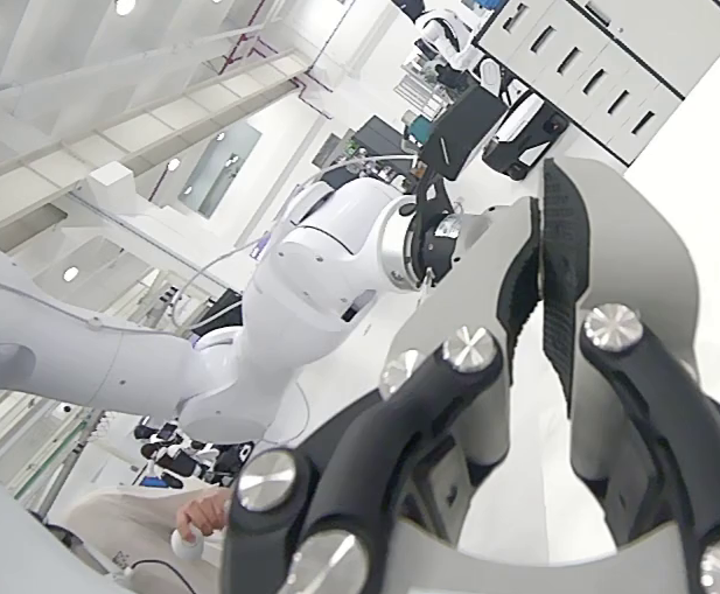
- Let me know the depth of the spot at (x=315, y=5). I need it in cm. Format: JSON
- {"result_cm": 603.6}
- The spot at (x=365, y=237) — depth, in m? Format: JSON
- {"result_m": 0.444}
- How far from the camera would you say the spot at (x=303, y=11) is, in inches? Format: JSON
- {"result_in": 240.0}
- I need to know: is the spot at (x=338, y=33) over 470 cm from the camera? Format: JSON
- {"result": true}
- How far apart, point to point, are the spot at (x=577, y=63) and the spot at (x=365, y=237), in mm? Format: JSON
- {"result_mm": 1657}
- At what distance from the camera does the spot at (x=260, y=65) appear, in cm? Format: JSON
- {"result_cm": 639.3}
